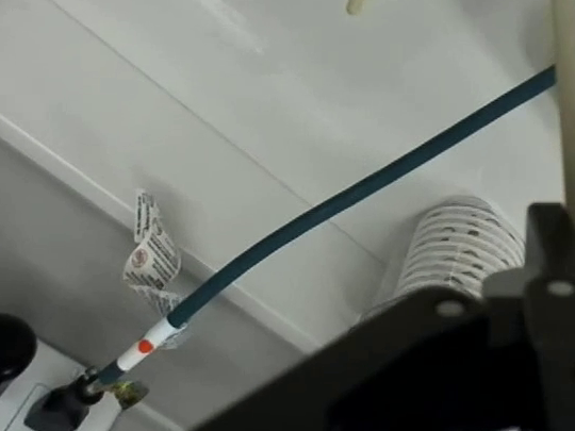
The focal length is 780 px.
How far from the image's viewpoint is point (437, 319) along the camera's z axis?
4.52 inches

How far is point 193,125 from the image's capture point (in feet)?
2.011

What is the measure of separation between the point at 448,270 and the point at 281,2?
21.3 cm

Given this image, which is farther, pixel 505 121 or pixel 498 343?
pixel 505 121

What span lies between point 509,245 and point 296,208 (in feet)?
0.571

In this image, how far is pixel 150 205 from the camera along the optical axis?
0.525 meters

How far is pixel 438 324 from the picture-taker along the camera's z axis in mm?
114

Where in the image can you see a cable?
(403, 163)

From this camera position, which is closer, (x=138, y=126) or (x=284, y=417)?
(x=284, y=417)

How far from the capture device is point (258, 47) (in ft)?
1.796

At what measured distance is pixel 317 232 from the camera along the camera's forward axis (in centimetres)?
64.6

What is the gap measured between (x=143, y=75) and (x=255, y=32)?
0.109 metres

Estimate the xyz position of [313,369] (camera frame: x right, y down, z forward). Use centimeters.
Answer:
(0.4, 2.1, 10.7)

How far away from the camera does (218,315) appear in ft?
1.912

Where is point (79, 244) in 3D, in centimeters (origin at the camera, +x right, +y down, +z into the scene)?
(-13.2, 1.8, 54.2)

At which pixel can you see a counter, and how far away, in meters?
(339,53), 0.525 meters

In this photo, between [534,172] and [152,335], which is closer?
[152,335]

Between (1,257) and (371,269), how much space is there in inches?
11.09

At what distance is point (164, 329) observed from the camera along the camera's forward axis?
414 millimetres
